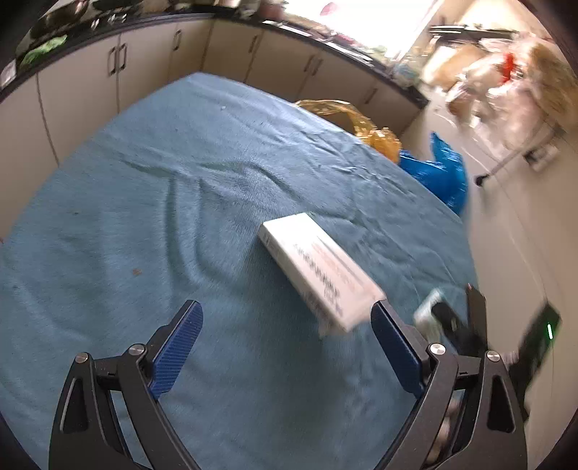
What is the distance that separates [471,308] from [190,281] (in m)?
0.424

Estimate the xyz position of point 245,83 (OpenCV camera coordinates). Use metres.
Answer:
(-0.273, -1.026, 1.173)

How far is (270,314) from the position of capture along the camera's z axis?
0.541 feet

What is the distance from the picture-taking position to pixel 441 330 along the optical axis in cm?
18.2

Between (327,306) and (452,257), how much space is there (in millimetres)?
333

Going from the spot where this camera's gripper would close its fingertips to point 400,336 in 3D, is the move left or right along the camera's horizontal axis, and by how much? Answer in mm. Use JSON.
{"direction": "right", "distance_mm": 46}

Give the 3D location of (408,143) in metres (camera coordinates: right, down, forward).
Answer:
(0.724, -0.578, 1.094)

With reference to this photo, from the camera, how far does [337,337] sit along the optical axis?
17.6cm

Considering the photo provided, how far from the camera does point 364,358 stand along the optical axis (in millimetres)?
174

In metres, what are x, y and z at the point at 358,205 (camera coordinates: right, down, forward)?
(0.091, -0.045, 0.274)

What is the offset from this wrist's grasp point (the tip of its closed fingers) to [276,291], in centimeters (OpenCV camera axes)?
(-0.8, 0.6, 4.6)

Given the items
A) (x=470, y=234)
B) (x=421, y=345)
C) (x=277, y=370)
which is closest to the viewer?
(x=421, y=345)

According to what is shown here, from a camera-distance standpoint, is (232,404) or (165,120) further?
(165,120)

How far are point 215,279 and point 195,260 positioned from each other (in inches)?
0.86

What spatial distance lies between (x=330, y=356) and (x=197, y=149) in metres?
0.246

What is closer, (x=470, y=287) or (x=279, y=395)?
(x=279, y=395)

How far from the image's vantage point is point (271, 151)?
26.3 cm

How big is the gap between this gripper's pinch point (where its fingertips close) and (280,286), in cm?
5.0

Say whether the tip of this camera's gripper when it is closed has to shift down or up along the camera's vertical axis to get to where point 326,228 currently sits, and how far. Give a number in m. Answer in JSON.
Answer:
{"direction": "up", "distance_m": 0.048}

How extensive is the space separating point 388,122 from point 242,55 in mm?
1021

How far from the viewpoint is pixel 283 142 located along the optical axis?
0.283m

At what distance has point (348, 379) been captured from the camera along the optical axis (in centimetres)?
15.8

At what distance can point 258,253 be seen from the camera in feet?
0.615

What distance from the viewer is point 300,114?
1.150ft

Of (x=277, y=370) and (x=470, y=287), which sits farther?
(x=470, y=287)

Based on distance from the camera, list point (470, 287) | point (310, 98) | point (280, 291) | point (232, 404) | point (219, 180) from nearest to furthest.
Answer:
point (232, 404) < point (280, 291) < point (219, 180) < point (470, 287) < point (310, 98)

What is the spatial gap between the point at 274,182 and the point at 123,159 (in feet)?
0.561
